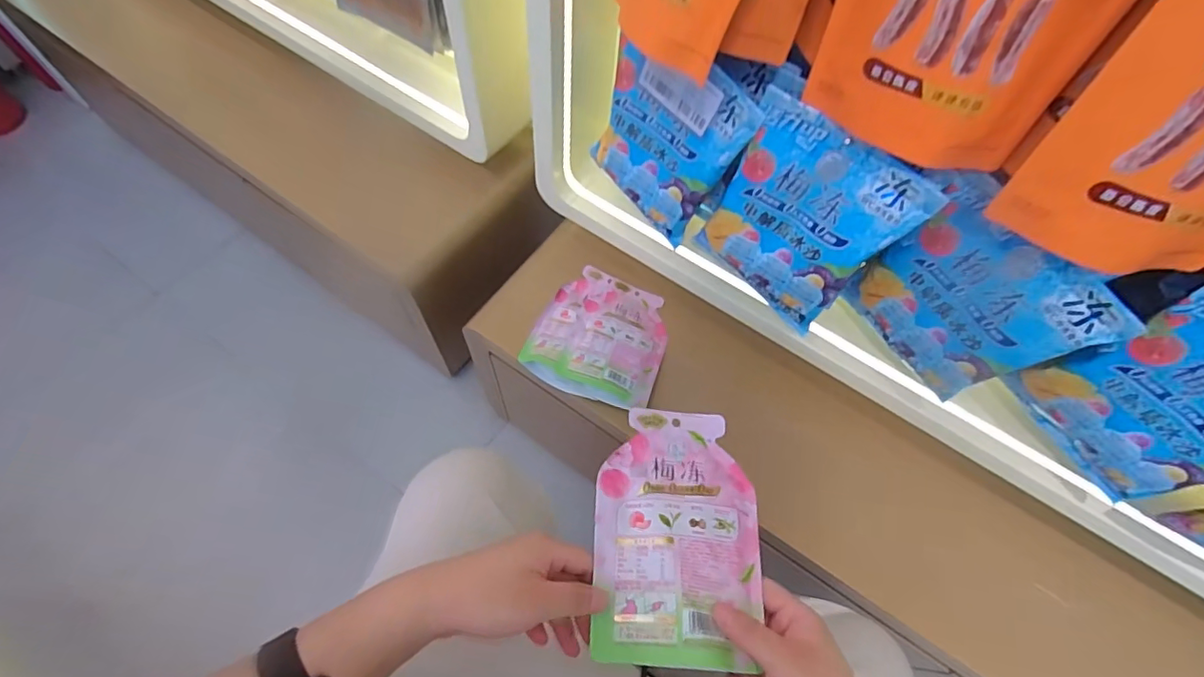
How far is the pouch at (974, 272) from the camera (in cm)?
51.5
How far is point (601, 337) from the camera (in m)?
0.75
